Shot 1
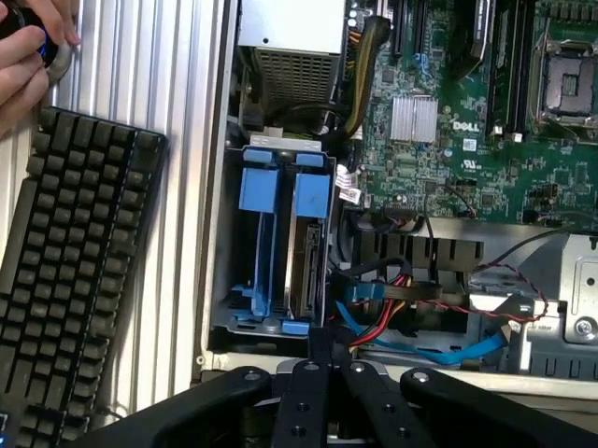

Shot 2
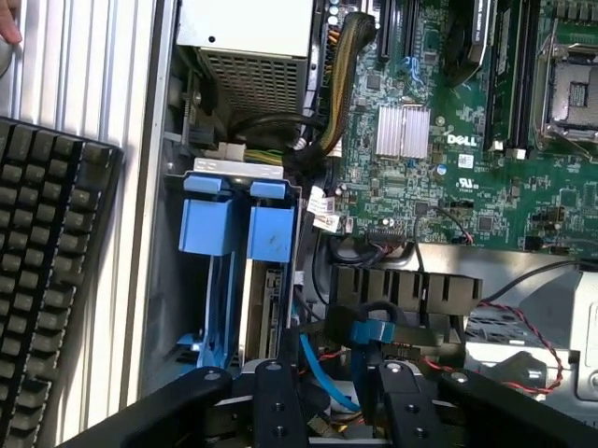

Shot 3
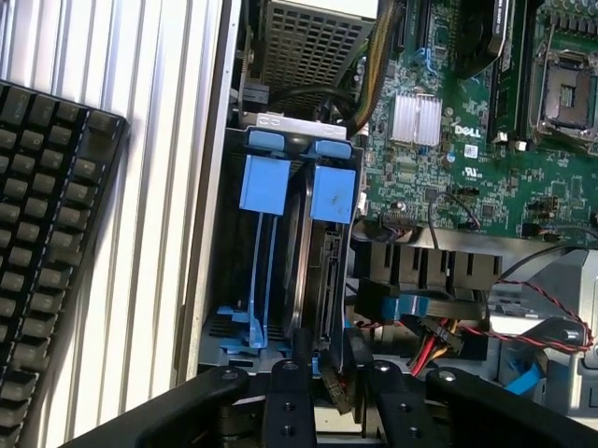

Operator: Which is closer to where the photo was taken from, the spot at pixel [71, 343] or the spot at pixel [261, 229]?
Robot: The spot at pixel [261, 229] is nearer the lens.
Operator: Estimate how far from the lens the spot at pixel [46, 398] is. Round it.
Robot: The depth is 31 centimetres.
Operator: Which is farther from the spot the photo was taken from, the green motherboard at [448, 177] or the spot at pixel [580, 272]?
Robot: The green motherboard at [448, 177] is further away.
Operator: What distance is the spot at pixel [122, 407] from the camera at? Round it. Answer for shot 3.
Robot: 32 centimetres from the camera.
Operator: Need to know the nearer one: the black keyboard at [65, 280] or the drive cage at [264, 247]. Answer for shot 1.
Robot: It looks like the drive cage is nearer.
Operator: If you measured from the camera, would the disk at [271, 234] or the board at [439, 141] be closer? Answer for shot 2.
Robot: the disk
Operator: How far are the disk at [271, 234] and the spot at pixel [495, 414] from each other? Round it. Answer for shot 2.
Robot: Somewhere around 12 centimetres.
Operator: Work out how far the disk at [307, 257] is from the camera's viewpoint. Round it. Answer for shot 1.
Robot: About 24 centimetres from the camera.
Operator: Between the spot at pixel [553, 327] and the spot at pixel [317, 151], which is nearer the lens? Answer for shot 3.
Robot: The spot at pixel [317, 151] is in front.
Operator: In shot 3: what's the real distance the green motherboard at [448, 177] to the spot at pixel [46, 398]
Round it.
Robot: It comes to 40 centimetres.
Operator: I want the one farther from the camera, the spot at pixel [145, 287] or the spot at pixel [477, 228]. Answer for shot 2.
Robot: That would be the spot at pixel [477, 228].
